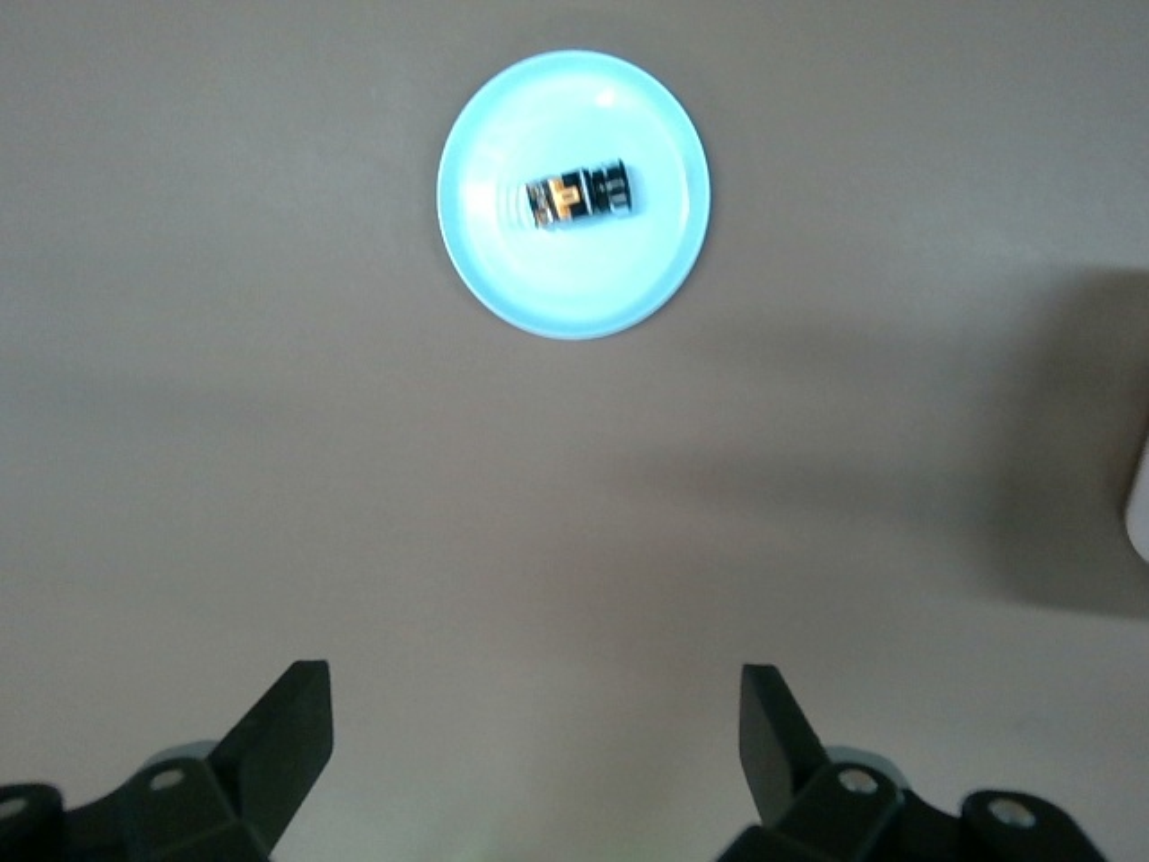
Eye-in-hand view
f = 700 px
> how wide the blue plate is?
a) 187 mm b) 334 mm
a
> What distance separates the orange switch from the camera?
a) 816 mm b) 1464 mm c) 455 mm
c
